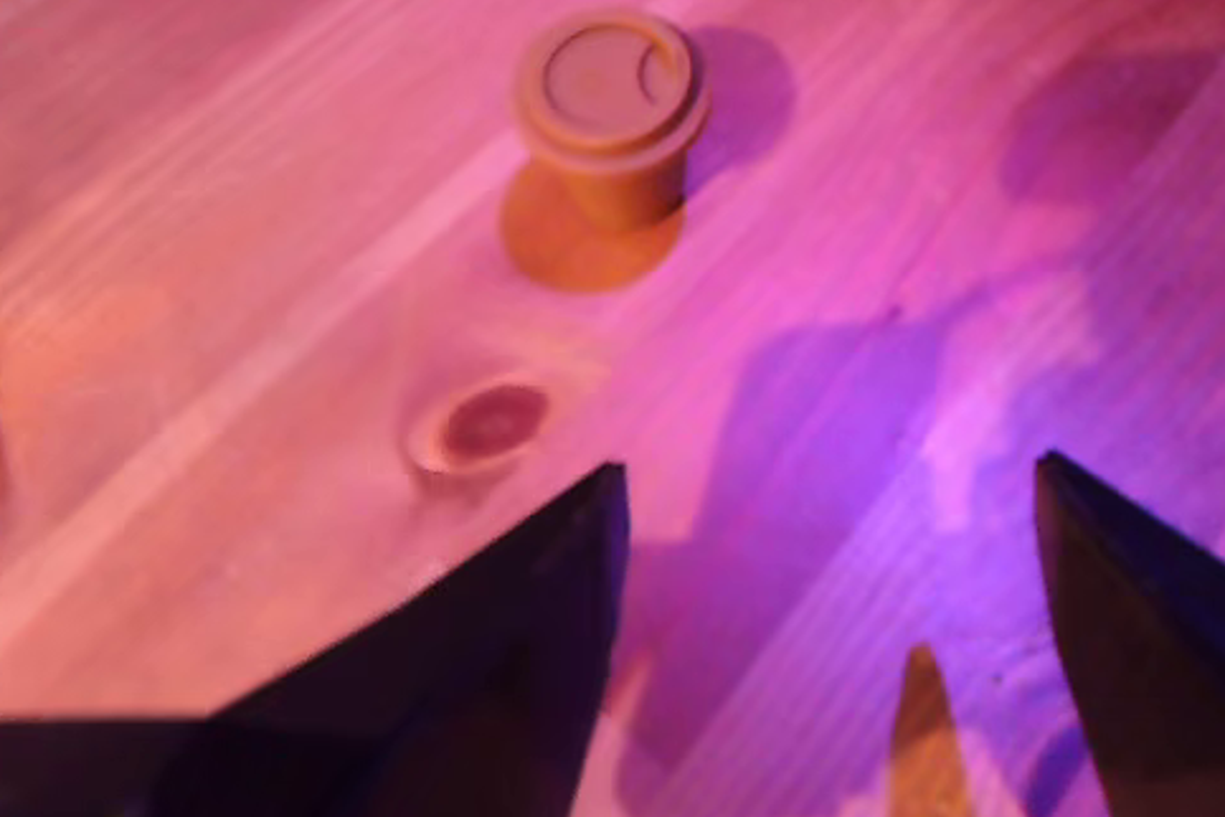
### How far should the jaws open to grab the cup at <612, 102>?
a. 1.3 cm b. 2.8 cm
b

